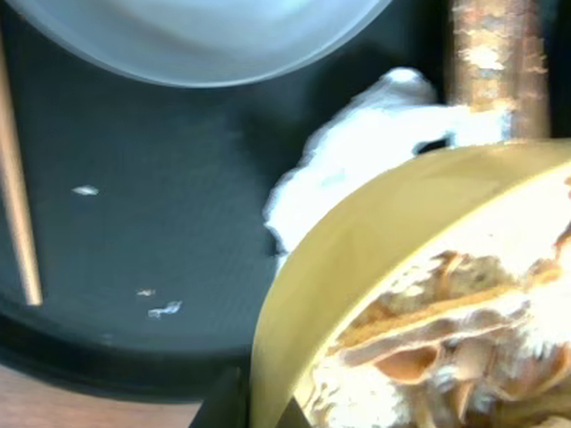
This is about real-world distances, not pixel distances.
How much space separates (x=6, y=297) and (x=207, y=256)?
10.7cm

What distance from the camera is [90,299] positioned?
23.8 cm

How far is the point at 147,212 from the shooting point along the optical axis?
0.227m

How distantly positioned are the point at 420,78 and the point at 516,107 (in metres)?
0.043

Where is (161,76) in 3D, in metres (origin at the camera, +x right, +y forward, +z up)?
(-0.054, 0.198, 0.060)

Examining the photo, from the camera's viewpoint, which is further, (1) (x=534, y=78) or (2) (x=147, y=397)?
(2) (x=147, y=397)

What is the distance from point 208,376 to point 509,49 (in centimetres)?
22.2

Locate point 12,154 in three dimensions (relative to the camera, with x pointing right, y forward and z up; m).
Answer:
(-0.127, 0.205, 0.028)

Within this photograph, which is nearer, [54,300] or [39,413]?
[54,300]

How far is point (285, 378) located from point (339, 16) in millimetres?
177

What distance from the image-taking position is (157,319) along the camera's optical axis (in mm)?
249

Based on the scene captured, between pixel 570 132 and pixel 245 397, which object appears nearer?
pixel 245 397

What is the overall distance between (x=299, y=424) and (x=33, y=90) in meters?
0.194

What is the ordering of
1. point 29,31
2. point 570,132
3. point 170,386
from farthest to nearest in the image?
point 170,386 > point 570,132 > point 29,31

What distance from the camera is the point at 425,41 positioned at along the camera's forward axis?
0.726ft

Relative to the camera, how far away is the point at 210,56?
20.4cm

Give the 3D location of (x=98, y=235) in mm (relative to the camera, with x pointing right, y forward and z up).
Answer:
(-94, 227, -11)

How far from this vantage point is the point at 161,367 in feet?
0.844

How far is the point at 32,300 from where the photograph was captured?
0.231 m

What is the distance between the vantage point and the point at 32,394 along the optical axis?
25.4cm

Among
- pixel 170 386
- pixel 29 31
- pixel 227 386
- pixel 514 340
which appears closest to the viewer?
pixel 227 386

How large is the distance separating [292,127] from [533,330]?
0.463ft

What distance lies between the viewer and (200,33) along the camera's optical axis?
0.202 m
